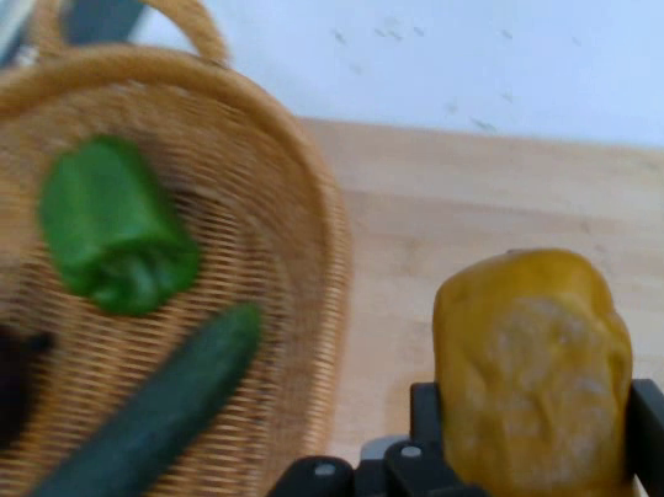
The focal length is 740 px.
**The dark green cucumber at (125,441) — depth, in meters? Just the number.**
0.340

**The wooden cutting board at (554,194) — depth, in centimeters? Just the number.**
40.6

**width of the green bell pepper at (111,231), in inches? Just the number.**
2.5

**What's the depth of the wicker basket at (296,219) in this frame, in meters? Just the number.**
0.404

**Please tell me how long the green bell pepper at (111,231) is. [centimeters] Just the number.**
9.0

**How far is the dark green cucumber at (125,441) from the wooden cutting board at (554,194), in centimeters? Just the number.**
25.0

